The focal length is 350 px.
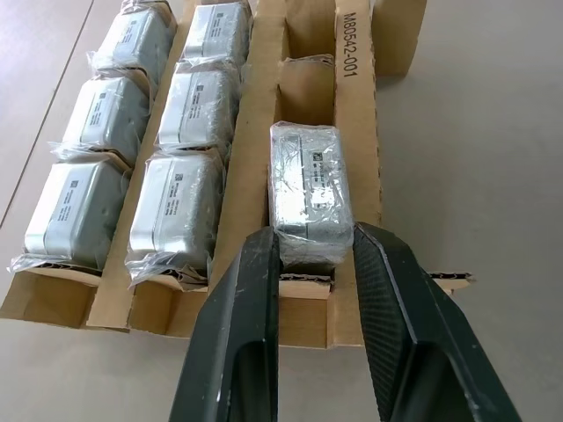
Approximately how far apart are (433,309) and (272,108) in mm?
112

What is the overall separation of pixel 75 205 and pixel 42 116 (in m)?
0.132

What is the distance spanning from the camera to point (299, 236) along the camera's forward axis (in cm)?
10.7

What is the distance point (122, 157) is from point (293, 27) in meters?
0.110

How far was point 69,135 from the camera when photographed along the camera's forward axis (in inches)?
5.78

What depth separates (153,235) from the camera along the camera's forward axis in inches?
4.73

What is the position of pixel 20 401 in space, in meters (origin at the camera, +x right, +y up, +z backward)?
(-0.112, -0.081, -0.146)

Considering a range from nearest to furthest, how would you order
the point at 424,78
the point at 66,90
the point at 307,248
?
the point at 307,248 → the point at 424,78 → the point at 66,90

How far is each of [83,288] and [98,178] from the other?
0.052 meters

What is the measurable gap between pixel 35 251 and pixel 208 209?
0.066 m

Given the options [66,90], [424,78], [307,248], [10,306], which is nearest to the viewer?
[307,248]

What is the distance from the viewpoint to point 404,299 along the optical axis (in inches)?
2.54

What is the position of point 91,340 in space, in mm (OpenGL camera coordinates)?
(-85, -57, -153)

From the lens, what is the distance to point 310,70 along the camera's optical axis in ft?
0.495

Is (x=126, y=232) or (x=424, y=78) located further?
(x=424, y=78)

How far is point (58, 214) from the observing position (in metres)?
0.130

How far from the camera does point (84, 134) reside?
0.476 ft

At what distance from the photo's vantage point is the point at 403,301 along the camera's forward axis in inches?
2.52

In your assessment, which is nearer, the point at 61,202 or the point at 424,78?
the point at 61,202

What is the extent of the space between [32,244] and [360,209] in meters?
0.121

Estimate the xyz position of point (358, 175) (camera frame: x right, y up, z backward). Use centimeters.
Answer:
(2.9, 1.4, -13.1)

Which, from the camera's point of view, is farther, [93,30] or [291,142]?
[93,30]

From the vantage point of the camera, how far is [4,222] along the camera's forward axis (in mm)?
191
